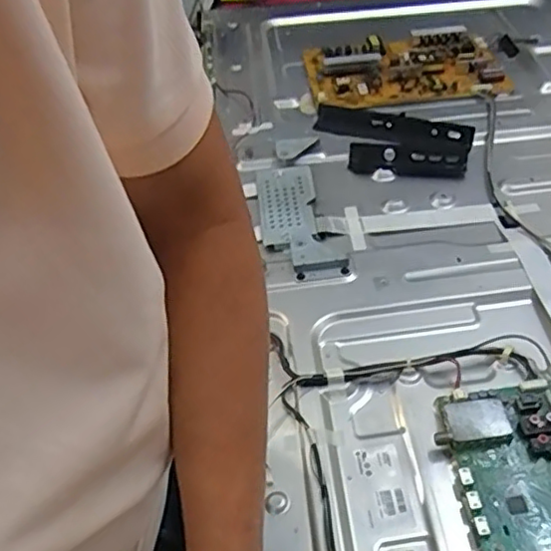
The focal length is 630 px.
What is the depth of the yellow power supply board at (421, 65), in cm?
96.3
